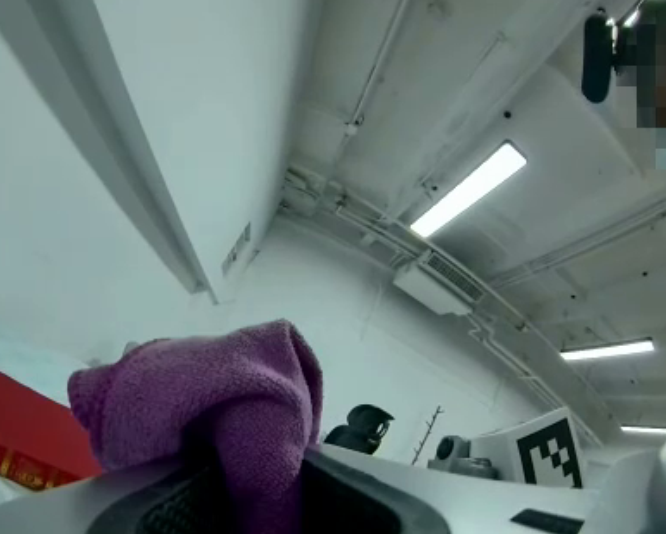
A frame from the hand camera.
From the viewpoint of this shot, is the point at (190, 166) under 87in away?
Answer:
Yes.
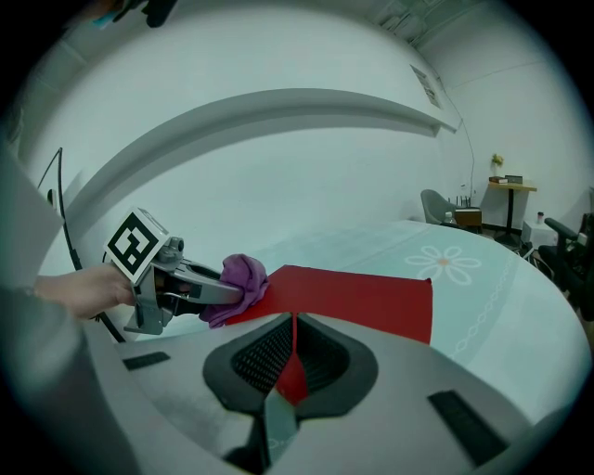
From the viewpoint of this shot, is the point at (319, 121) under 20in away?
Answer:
No.
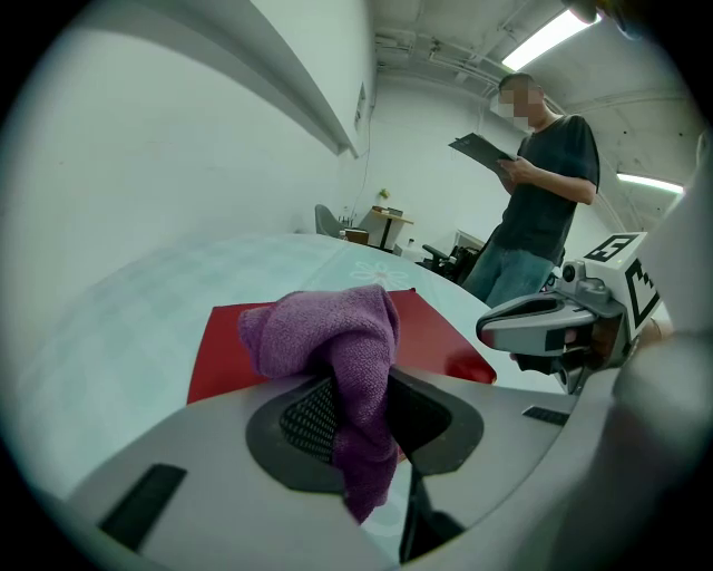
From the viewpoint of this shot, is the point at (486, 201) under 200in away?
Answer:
Yes.
